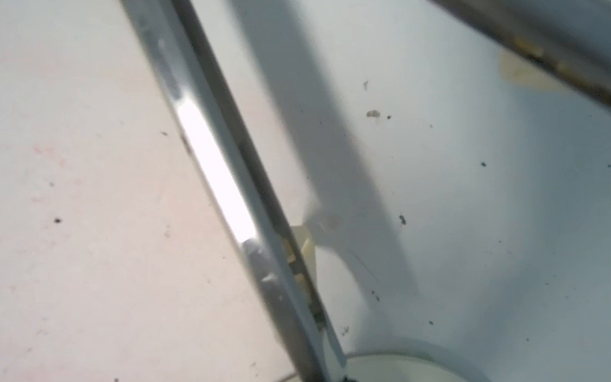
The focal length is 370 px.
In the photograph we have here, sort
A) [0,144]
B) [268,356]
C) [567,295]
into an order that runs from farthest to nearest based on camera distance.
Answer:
[567,295], [268,356], [0,144]

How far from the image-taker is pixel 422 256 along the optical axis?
130 millimetres

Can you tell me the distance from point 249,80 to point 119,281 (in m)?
0.067

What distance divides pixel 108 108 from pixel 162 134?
0.015 m

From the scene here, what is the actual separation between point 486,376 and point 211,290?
110 mm

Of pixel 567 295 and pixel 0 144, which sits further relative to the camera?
pixel 567 295

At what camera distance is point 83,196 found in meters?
0.105

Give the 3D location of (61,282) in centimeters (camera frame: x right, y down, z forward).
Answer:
(-6.8, 2.4, 10.5)

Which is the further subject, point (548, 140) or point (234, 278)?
point (548, 140)

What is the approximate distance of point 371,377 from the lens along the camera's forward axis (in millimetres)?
127

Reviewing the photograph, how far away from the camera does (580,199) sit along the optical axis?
0.146 meters

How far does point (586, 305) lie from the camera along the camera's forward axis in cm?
15.1

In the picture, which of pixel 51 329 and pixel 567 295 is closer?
pixel 51 329

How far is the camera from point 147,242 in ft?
0.359

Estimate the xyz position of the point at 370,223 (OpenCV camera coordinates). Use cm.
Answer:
(2.2, 1.0, 12.4)

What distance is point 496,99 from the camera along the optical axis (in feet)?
0.436

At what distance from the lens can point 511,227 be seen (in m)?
0.139

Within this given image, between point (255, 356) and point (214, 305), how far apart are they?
0.021 metres

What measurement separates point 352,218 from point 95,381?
0.089 metres

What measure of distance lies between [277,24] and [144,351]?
100 millimetres

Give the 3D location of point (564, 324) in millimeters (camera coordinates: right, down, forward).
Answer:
(108, 52, 148)

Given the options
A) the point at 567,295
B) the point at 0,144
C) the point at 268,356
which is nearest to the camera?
the point at 0,144

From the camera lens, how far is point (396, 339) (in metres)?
0.130
